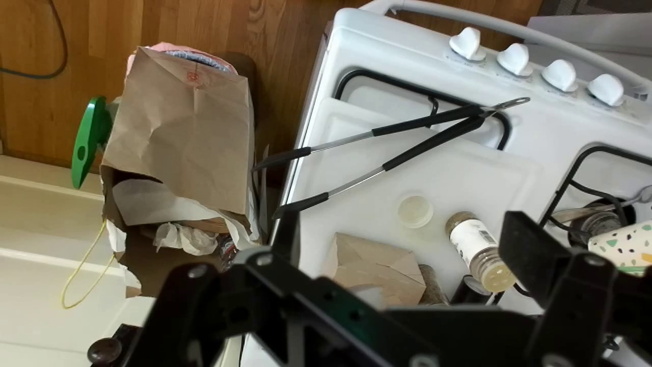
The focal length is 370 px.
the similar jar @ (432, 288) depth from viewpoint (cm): 46.2
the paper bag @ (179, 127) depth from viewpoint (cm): 59.5
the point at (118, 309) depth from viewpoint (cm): 91.0
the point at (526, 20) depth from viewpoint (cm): 122.8
